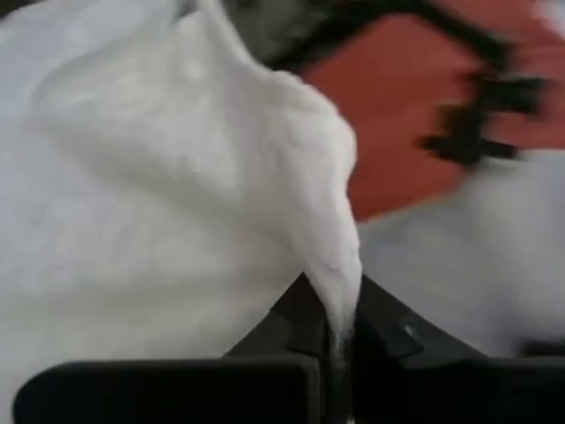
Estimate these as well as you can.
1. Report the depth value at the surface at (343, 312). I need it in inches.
3.4 inches
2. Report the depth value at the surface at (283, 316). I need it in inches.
2.8 inches
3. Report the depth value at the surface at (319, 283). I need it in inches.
3.5 inches
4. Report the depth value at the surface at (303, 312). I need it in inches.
2.9 inches
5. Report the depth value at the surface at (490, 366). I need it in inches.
1.3 inches
